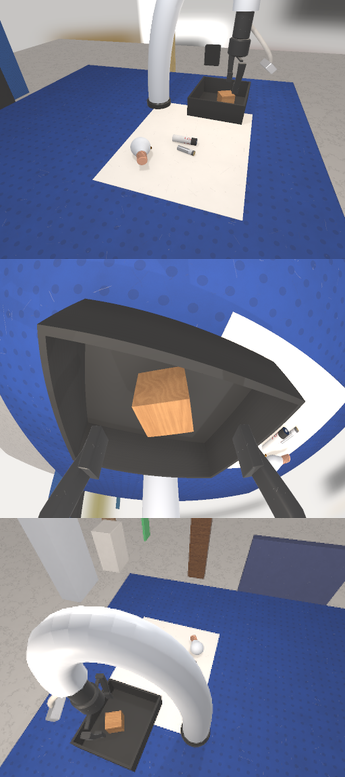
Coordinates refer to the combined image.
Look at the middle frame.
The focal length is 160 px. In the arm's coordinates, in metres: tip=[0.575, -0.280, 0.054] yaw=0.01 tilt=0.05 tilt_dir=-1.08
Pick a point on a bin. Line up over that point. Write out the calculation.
Bin: pixel (112, 376)
Where the gripper would land: (169, 410)
Offset right in the image: about -0.060 m
Offset up in the image: about 0.003 m
Image right, in the arm's axes = (cos(yaw), sin(yaw)) = (cos(0.01), sin(0.01)) = (1.000, 0.010)
Image up, in the arm's axes = (-sin(yaw), cos(yaw)) = (-0.010, 1.000)
Move = offset right * image right + offset up * image up = -0.060 * (1.000, 0.010) + 0.003 * (-0.010, 1.000) = (-0.060, 0.002) m
New position = tip + move = (0.575, -0.280) + (-0.060, 0.002) = (0.515, -0.278) m
Distance to move = sqrt((-0.060)^2 + 0.002^2) = 0.060 m
Lined up before moving (within 0.02 m)? 0.060 >= 0.02, so no
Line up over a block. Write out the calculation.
Block: pixel (163, 402)
Where the gripper would land: (169, 410)
Offset right in the image: about -0.004 m
Offset up in the image: about 0.010 m
Image right, in the arm's axes = (cos(yaw), sin(yaw)) = (cos(0.01), sin(0.01)) = (1.000, 0.010)
Image up, in the arm's axes = (-sin(yaw), cos(yaw)) = (-0.010, 1.000)
Move = offset right * image right + offset up * image up = -0.004 * (1.000, 0.010) + 0.010 * (-0.010, 1.000) = (-0.004, 0.010) m
New position = tip + move = (0.575, -0.280) + (-0.004, 0.010) = (0.571, -0.270) m
Distance to move = sqrt((-0.004)^2 + 0.010^2) = 0.011 m
Lined up before moving (within 0.02 m)? 0.011 < 0.02, so yes
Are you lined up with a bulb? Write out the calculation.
Bulb: pixel (278, 460)
Where the gripper would land: (169, 410)
Offset right in the image: about 0.285 m
Offset up in the image: about -0.258 m
Image right, in the arm's axes = (cos(yaw), sin(yaw)) = (cos(0.01), sin(0.01)) = (1.000, 0.010)
Image up, in the arm's axes = (-sin(yaw), cos(yaw)) = (-0.010, 1.000)
Move = offset right * image right + offset up * image up = 0.285 * (1.000, 0.010) + (-0.258) * (-0.010, 1.000) = (0.288, -0.255) m
New position = tip + move = (0.575, -0.280) + (0.288, -0.255) = (0.863, -0.535) m
Distance to move = sqrt(0.288^2 + (-0.255)^2) = 0.385 m
Lined up (within 0.02 m)? 0.385 >= 0.02, so no
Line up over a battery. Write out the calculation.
Battery: pixel (275, 440)
Where the gripper would land: (169, 410)
Offset right in the image: about 0.216 m
Offset up in the image: about -0.156 m
Image right, in the arm's axes = (cos(yaw), sin(yaw)) = (cos(0.01), sin(0.01)) = (1.000, 0.010)
Image up, in the arm's axes = (-sin(yaw), cos(yaw)) = (-0.010, 1.000)
Move = offset right * image right + offset up * image up = 0.216 * (1.000, 0.010) + (-0.156) * (-0.010, 1.000) = (0.218, -0.154) m
New position = tip + move = (0.575, -0.280) + (0.218, -0.154) = (0.793, -0.434) m
Distance to move = sqrt(0.218^2 + (-0.154)^2) = 0.267 m
Lined up before moving (within 0.02 m)? 0.267 >= 0.02, so no
